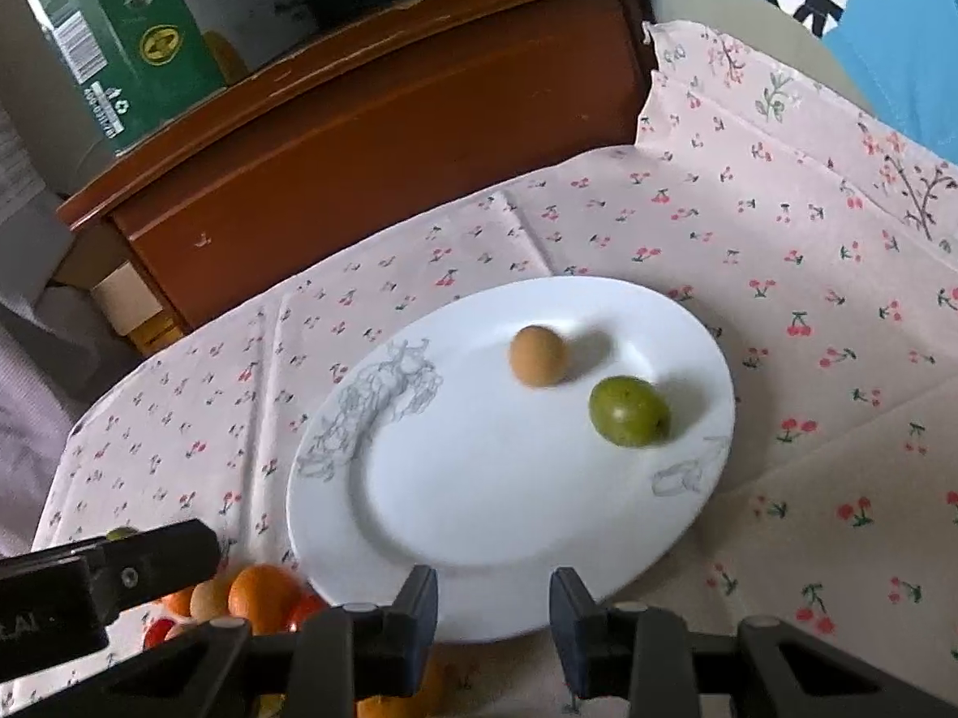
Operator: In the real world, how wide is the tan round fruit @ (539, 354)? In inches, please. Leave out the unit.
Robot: 1.1
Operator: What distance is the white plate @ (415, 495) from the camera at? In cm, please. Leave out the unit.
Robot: 25.8
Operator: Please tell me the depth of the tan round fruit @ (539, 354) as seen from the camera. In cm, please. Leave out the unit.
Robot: 26.8
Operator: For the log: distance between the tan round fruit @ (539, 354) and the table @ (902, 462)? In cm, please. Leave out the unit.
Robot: 16.1
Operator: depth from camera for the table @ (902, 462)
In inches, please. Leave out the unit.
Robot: 7.2
